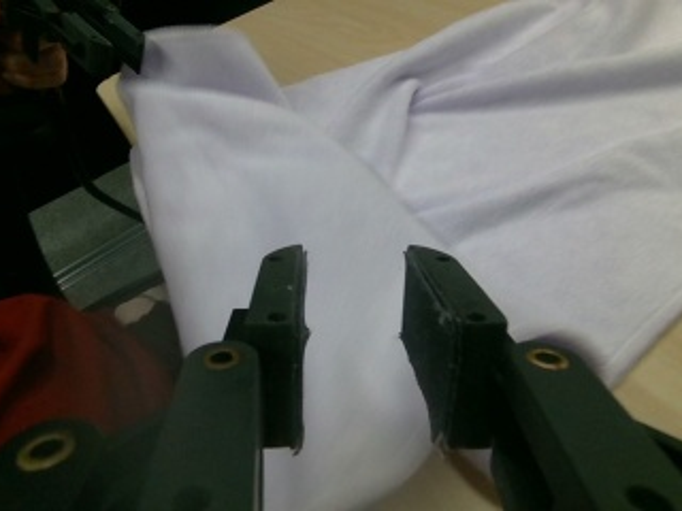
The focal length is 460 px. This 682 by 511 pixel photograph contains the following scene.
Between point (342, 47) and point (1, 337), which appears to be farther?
point (342, 47)

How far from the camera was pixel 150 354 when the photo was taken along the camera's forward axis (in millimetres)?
307

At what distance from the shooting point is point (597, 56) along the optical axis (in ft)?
1.114

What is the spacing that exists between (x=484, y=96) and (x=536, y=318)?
0.613ft

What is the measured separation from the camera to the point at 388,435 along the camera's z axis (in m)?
0.184

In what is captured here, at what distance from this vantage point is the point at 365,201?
0.865ft

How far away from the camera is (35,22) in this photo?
0.281 m

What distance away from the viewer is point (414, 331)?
0.320 feet

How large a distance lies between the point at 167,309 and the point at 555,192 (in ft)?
0.911

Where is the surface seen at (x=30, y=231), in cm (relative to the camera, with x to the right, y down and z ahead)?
(-32.2, -2.5, 46.0)

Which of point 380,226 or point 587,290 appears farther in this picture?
point 380,226

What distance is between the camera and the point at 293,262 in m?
0.100

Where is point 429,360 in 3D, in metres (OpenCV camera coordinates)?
(0.016, 0.020, 0.088)

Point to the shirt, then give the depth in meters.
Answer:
(523,137), 0.298 meters

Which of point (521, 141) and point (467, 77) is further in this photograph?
point (467, 77)

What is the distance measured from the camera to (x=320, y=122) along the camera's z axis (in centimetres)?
35.9

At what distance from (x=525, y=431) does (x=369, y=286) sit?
17.5 cm

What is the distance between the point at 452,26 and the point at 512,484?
16.10 inches
